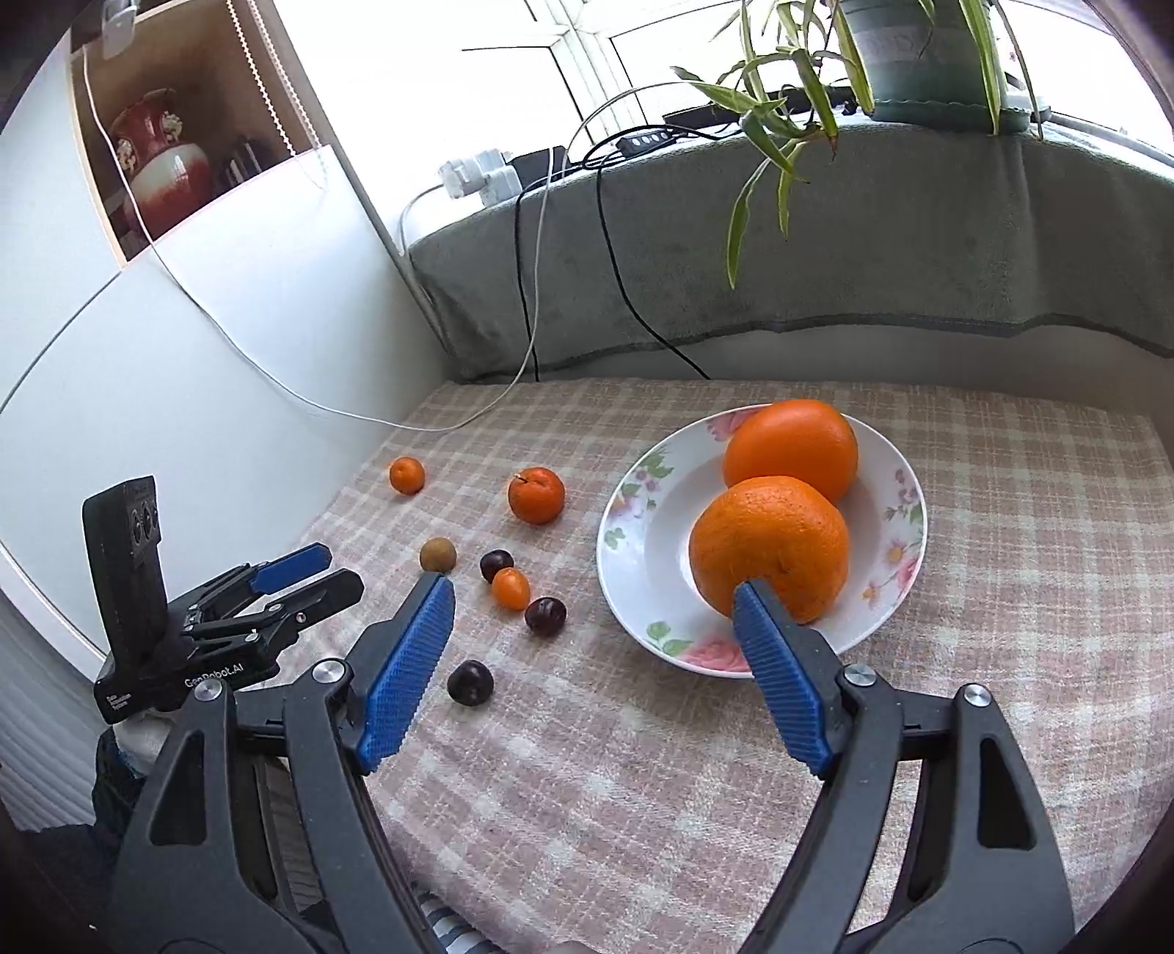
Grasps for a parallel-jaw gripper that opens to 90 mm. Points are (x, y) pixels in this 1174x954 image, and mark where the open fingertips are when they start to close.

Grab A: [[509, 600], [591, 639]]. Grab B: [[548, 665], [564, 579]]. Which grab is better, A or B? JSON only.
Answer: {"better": "B", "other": "blocked"}

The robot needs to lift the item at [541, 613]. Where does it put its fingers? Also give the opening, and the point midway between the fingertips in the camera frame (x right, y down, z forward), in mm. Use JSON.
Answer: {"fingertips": [[544, 651], [552, 592]], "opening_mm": 40, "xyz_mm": [-25, 93, 255]}

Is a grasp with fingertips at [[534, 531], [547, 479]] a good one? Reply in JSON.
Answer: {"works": true}

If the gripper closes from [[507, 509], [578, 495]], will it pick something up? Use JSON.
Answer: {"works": true}

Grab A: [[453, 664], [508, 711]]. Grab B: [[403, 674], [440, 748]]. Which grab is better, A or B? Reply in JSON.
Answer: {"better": "A", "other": "misses"}

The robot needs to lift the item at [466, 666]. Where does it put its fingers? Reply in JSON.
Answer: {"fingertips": [[470, 647], [486, 732]]}

